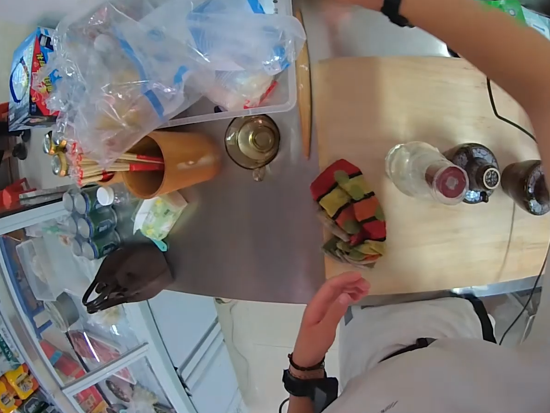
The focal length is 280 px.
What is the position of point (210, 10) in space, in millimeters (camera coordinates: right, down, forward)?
(-125, -350, 415)

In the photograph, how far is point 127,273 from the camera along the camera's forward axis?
0.631 meters

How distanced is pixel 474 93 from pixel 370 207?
32.8 cm

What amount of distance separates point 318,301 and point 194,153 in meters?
0.360

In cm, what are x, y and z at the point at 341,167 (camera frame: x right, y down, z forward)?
(12.5, -7.3, 52.0)

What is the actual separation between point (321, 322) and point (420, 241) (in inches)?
12.37

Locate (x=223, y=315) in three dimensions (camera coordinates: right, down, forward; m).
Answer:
(-0.355, 0.726, 1.782)

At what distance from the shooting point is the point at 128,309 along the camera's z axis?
3.422ft

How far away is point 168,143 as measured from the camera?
1.527ft

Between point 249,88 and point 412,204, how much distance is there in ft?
1.234

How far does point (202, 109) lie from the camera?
0.636 m

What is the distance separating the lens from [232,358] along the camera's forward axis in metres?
1.806

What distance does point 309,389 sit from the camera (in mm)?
351

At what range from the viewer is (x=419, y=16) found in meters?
0.211

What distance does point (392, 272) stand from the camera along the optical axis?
1.870 ft

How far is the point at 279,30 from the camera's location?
16.70 inches

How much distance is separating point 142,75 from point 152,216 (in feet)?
1.061
